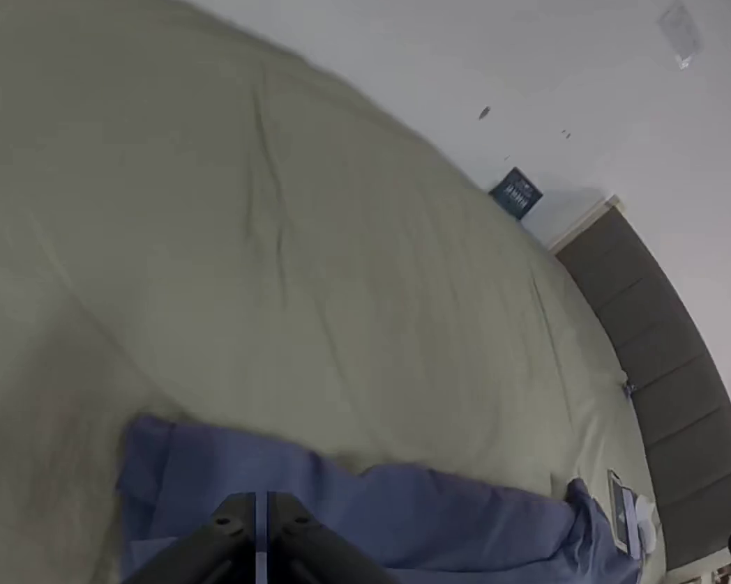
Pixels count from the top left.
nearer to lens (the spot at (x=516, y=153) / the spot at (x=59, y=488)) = spot at (x=59, y=488)
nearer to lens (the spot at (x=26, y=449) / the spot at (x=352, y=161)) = spot at (x=26, y=449)
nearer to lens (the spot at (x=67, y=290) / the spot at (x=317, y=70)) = spot at (x=67, y=290)
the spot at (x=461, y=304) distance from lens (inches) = 19.1
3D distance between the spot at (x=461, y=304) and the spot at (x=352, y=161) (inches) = 8.7
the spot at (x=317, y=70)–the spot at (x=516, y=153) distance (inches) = 33.3
